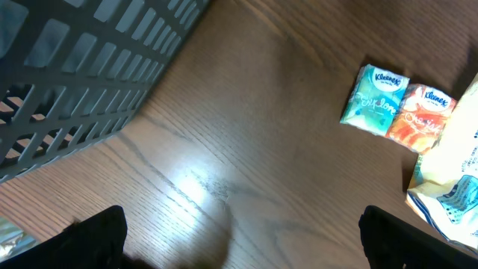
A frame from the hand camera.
fingertip offset to the green packet at (17,241) = 34 cm to the left, 23 cm down, 18 cm forward
the teal tissue pack L/R of the gripper = Right
the grey basket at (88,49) offset left or right of the gripper = 10 cm to the left
fingertip approach distance the grey basket = 9 cm
remaining TCP advance to the teal tissue pack = 20 cm
